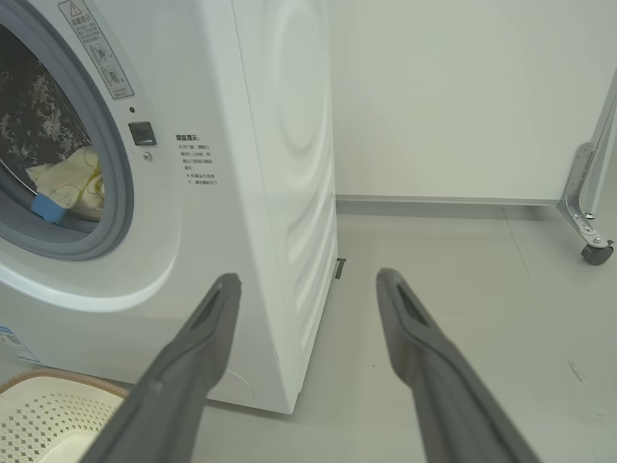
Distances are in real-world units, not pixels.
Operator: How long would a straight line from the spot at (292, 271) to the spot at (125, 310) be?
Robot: About 9 inches, straight-line.
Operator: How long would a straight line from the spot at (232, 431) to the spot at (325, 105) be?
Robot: About 22 inches, straight-line.
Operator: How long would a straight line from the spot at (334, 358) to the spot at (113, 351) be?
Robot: About 15 inches, straight-line.
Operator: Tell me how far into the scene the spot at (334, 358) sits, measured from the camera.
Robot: Somewhere near 25 inches.
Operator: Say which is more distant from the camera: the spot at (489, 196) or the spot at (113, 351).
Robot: It would be the spot at (489, 196).
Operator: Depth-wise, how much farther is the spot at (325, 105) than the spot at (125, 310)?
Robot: Depth difference is 5 inches.
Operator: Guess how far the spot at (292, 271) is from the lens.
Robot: The camera is 19 inches from the spot at (292, 271).
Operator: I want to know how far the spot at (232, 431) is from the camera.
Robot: I'd estimate 21 inches.
